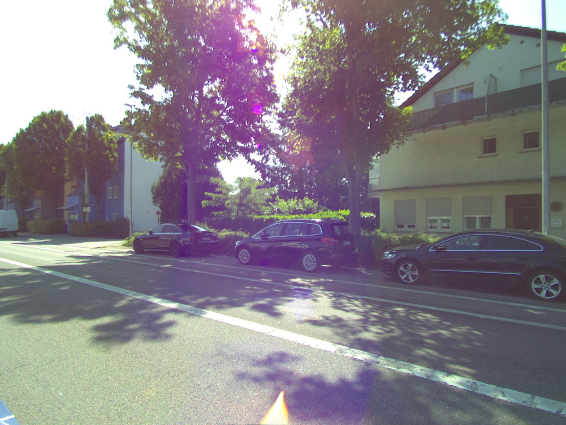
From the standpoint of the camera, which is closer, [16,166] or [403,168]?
[403,168]

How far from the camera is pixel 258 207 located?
24.0 m

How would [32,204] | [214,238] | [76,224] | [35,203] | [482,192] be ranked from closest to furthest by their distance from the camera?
1. [214,238]
2. [482,192]
3. [76,224]
4. [35,203]
5. [32,204]

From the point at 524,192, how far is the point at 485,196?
4.99 feet

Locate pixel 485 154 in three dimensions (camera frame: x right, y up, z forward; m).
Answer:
(9.56, 2.65, 17.45)

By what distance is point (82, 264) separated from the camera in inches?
453

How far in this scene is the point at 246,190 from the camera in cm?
2167

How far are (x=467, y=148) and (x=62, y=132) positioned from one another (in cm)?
3908

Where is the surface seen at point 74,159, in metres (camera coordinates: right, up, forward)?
(-18.90, 4.69, 30.76)

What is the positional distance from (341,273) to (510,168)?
421 inches

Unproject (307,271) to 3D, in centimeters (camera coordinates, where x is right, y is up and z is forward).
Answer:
(75, -175, 1090)

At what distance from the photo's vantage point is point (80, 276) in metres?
8.79

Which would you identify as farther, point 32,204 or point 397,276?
point 32,204

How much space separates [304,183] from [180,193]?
18.6 metres

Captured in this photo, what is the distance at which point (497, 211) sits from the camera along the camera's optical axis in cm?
1695

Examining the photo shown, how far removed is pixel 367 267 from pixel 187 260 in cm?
718

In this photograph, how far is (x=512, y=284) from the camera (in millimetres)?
7791

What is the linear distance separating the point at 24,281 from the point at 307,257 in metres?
7.46

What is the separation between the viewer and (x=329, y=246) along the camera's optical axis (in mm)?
10479

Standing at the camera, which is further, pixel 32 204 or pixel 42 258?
pixel 32 204

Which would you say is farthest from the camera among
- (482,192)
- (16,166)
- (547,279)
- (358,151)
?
(16,166)

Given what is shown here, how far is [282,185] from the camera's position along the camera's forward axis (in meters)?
38.9

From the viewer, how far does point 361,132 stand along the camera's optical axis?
478 inches
